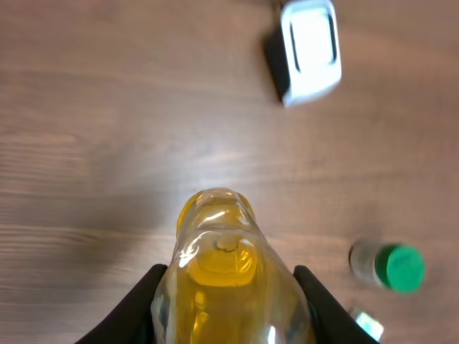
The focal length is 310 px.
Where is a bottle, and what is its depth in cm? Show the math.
Position in the image: (388, 264)
Edges: (382, 286), (392, 242)
Size in pixels = √((392 − 382)² + (286 − 242)²) = 45 px
True size ≈ 6.4 cm
Depth = focal length × true size / size in pixels = 310 × 6.4 / 45 = 44.1 cm
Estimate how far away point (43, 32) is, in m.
0.423
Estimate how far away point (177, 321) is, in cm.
6.6
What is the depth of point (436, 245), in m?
0.559
